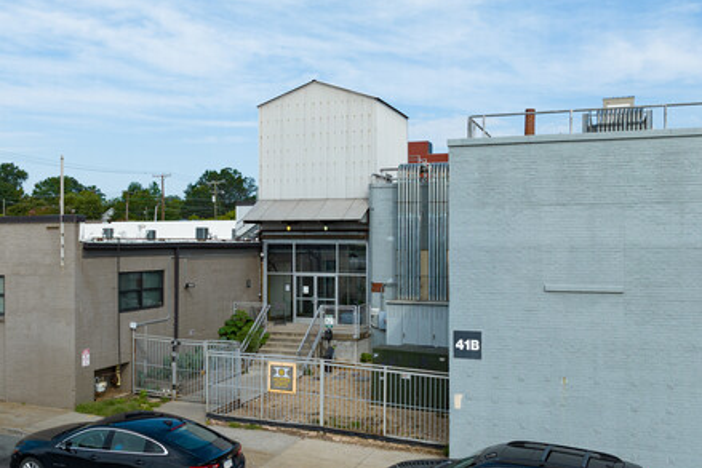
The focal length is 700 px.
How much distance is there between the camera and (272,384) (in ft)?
55.5

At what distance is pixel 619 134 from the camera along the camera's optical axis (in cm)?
1282

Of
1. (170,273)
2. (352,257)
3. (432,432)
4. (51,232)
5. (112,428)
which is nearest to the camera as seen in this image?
(112,428)

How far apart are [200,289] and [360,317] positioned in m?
5.96

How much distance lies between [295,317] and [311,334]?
3.28m

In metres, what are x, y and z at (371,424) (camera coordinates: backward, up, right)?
(-15.74, -4.31, 0.47)

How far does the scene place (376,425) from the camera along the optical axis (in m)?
15.6

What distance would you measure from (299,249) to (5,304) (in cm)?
1173

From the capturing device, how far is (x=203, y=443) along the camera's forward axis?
36.9 feet

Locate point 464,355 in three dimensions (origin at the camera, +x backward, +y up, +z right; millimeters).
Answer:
(-13577, -2351, 2180)

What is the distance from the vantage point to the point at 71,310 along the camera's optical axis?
17523 millimetres

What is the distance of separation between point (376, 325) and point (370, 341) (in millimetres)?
923

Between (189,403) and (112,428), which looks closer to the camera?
(112,428)

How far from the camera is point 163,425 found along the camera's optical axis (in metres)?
11.6

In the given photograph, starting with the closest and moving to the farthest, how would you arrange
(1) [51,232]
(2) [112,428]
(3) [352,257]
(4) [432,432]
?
(2) [112,428]
(4) [432,432]
(1) [51,232]
(3) [352,257]

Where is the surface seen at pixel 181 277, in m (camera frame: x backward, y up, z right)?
(-22.41, -1.40, -5.47)

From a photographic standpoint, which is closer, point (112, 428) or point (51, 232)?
point (112, 428)

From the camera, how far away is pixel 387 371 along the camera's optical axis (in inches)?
629

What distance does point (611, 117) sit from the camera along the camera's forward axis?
1440cm

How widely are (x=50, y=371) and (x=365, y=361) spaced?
32.6ft

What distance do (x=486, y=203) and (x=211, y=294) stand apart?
13.3 meters

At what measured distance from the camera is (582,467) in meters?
9.08

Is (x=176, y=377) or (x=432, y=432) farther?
(x=176, y=377)
